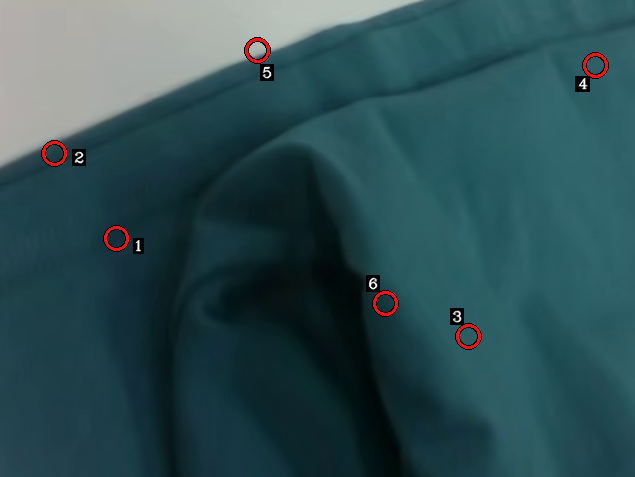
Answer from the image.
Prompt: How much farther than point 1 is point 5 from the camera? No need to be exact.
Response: 5 centimeters

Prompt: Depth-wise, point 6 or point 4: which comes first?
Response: point 6

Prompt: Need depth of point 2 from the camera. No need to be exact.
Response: 20 centimeters

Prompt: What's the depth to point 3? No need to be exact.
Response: 21 centimeters

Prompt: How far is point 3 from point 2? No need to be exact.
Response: 11 centimeters

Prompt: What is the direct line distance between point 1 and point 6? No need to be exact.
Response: 7 centimeters

